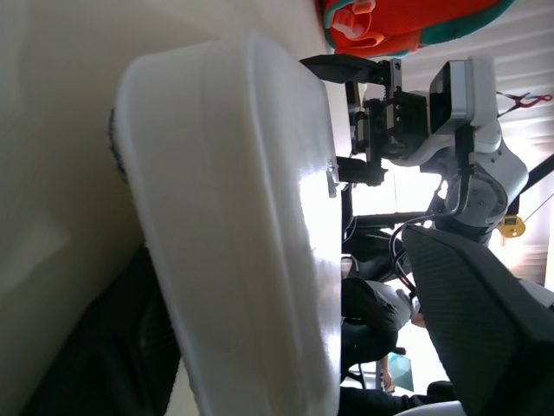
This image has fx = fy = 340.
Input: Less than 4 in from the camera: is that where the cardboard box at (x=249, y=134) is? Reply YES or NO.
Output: not found
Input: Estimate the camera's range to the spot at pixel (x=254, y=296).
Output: about 2.3 in
